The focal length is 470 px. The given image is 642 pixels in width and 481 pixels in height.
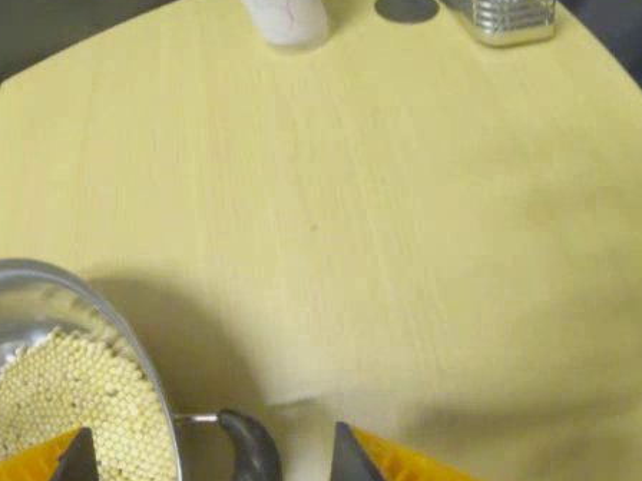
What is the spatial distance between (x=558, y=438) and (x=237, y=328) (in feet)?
0.66

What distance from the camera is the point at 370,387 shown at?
235mm

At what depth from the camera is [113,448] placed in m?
0.24

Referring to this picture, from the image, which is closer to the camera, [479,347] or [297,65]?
[479,347]

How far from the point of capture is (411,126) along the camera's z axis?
0.995ft

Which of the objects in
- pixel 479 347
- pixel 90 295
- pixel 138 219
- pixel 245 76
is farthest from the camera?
pixel 245 76

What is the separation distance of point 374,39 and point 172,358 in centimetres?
31.8

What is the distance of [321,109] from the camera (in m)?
0.33

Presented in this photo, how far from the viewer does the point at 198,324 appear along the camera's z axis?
273mm

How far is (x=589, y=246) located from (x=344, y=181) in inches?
6.40

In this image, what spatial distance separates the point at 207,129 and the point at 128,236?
11.4 centimetres

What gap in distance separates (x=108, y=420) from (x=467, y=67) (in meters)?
0.38

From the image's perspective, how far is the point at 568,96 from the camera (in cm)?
28.5

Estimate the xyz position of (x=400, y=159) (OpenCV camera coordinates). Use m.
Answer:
(0.053, -0.059, 0.293)

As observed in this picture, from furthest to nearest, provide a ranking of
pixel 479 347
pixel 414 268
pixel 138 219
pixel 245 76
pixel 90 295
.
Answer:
pixel 245 76, pixel 138 219, pixel 414 268, pixel 479 347, pixel 90 295

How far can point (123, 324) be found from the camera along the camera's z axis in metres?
0.20

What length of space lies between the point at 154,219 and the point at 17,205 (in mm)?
170

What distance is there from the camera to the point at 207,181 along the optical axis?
1.054 ft

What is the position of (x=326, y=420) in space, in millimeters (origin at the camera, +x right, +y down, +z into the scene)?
(7, 108, 231)

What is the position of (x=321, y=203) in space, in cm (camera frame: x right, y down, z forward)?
(0.1, -2.6, 29.2)

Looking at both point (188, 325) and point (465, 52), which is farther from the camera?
point (465, 52)

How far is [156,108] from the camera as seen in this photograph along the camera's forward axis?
0.37m
